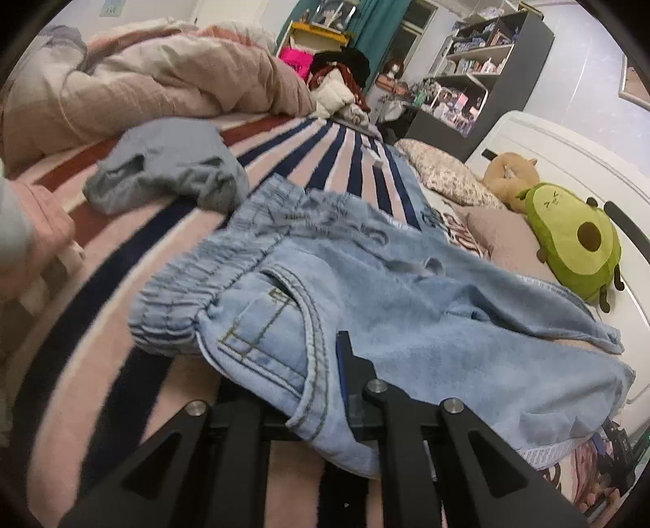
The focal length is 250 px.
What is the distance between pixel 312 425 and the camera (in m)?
0.07

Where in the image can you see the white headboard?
(568, 150)

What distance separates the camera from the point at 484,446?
1.85 inches

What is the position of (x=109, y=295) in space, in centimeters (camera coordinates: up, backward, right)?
(-1.6, -13.6, -16.2)

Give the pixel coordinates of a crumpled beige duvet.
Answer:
[154,85]

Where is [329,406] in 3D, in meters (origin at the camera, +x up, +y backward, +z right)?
(-0.042, -0.072, 0.002)

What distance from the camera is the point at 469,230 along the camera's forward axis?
58.1 centimetres

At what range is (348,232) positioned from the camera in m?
0.25

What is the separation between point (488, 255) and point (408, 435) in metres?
0.55

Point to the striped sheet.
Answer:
[101,292]

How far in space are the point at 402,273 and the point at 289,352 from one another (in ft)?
0.64

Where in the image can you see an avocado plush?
(577, 240)

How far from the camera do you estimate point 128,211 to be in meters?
0.20

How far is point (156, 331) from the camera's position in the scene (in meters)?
0.09

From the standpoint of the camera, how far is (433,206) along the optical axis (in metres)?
0.60

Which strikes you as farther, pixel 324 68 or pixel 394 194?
pixel 324 68

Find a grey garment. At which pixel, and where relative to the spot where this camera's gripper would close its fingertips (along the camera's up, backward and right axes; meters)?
(162, 170), offset (0.149, -0.088, -0.179)

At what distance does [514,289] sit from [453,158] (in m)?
1.13

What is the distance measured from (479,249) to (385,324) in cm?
46.6

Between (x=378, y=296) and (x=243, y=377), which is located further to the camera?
(x=378, y=296)

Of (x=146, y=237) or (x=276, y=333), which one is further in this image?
(x=146, y=237)

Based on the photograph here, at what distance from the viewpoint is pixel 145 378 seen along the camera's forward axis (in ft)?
0.38
